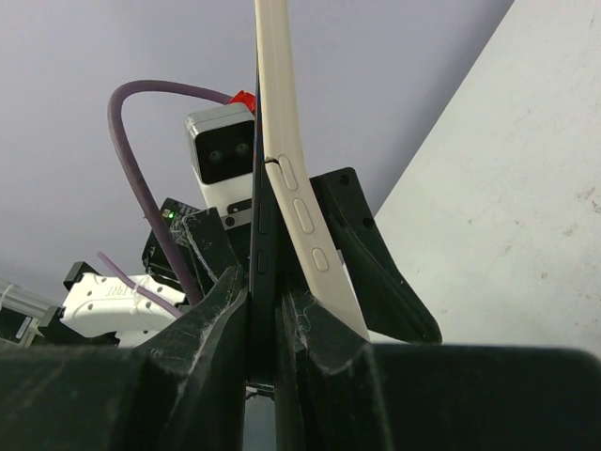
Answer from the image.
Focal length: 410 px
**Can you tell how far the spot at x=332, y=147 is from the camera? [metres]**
0.753 m.

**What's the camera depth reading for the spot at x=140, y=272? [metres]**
0.762 m.

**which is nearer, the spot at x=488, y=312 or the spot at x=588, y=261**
The spot at x=588, y=261.

